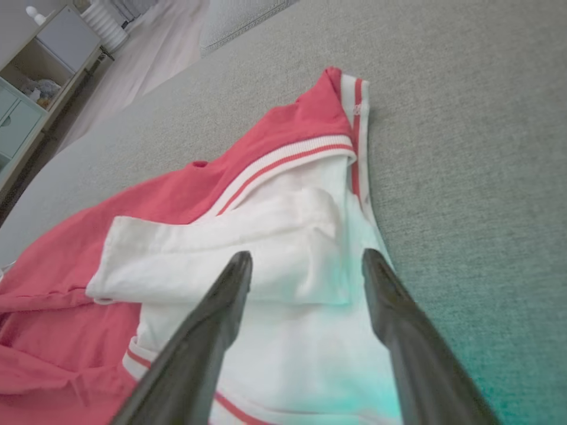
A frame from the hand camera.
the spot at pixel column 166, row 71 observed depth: 1763 millimetres
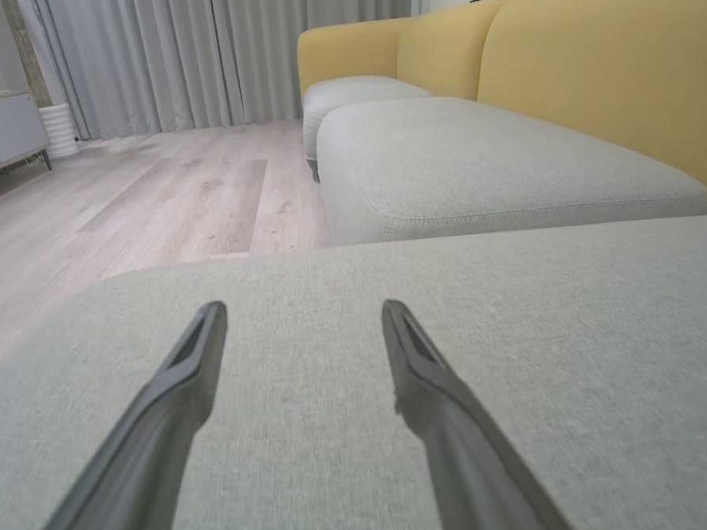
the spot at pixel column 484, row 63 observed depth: 1486 millimetres
